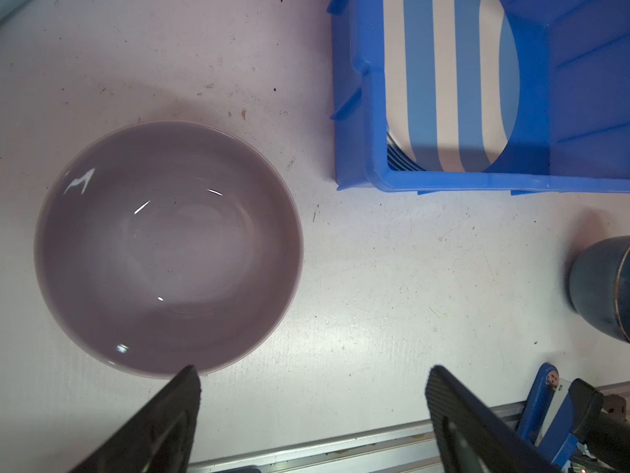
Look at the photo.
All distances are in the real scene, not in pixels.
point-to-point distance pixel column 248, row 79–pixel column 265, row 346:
23.4 centimeters
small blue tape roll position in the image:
can't see any small blue tape roll
